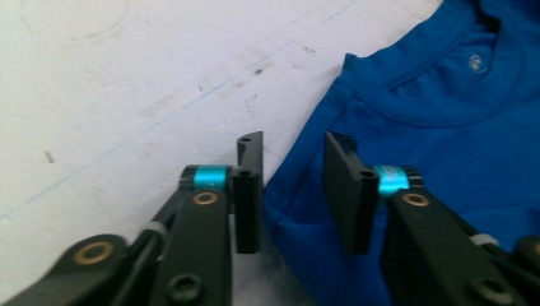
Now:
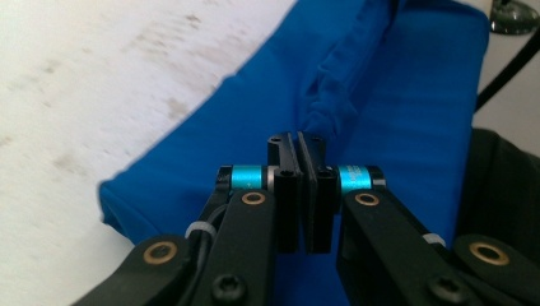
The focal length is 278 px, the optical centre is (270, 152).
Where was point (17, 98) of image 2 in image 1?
[212, 112]
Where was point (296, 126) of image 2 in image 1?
moved
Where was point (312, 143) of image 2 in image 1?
on the gripper
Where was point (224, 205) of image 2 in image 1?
on the gripper
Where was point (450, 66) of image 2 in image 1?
out of view
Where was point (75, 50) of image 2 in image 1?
[291, 42]
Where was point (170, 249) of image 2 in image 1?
on the gripper
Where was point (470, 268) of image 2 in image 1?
on the gripper
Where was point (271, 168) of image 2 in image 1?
on the gripper
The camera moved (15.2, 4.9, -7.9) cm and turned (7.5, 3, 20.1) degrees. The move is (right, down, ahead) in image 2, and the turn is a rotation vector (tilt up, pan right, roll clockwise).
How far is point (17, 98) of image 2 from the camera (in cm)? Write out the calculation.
Match in image 1: (212, 112)
Lens distortion: small
Corrected for the turn = (212, 112) rotated by (-7.5, -3, -20.1) degrees = (193, 173)
Parallax in x = 193 − 17 = 176 px
Pixels from centre = 193 − 270 = -77 px
Depth = (focal length × move right − pixels from centre × move ahead) / parallax = (278 × 15.2 − (-77) × (-7.9)) / 176 = (4225.6 − 608.3) / 176 = 3617.3 / 176 = 20.6 cm
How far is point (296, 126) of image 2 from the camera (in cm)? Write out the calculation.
Match in image 1: it moved, so can't triangulate
Estimated depth ≈ 17.5 cm
